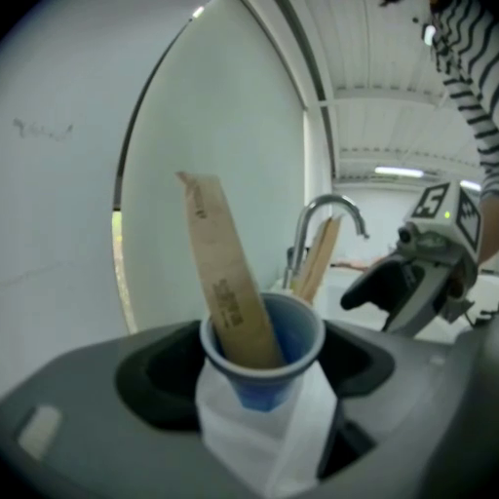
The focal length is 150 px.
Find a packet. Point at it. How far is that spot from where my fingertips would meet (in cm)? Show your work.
Where the fingertips would meet: at (269, 315), depth ≈ 11.0 cm
Packet: at (224, 278), depth ≈ 9.3 cm
Forward = object depth - fingertip depth = 9.3 - 11.0 = -1.7 cm
Right of the fingertips ≈ -3.1 cm
Down from the fingertips ≈ -3.3 cm
Total distance = √(forward² + right² + down²) = √((-1.7)² + (-3.1)² + (-3.3)²) = 4.8 cm
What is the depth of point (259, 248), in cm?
66.6
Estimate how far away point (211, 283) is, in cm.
9.1
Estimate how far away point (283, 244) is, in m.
0.956
